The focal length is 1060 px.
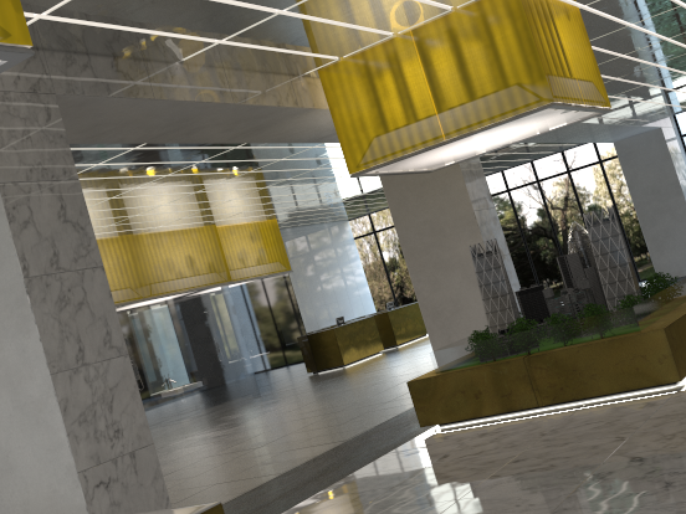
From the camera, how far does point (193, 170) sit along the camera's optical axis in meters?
23.2

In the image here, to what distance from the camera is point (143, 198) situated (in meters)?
24.8

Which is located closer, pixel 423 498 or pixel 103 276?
pixel 103 276

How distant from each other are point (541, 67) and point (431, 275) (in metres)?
7.75

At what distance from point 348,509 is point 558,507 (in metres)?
2.81

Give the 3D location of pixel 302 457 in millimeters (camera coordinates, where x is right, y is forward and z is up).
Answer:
(-666, 18029, -3319)

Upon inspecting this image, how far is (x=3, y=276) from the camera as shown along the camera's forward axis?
1028 cm

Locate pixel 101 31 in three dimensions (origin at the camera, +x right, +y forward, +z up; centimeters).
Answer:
(-260, 1166, 252)

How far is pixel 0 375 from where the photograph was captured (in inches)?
409

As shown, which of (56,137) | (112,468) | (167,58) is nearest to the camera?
(112,468)

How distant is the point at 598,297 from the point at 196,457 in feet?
26.4

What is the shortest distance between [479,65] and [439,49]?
622 mm

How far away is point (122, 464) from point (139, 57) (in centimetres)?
527

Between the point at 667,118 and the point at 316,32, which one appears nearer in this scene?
the point at 316,32

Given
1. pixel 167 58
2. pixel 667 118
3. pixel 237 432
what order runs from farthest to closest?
pixel 667 118
pixel 237 432
pixel 167 58

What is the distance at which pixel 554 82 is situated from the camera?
16385mm

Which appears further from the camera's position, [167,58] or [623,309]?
[623,309]

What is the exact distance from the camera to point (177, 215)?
98.6 ft

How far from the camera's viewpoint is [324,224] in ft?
161

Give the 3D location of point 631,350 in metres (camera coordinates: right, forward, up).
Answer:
(3.76, 16.25, -1.31)

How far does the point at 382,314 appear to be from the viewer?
45.0 metres

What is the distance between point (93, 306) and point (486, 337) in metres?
8.20

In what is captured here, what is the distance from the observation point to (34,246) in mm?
10446
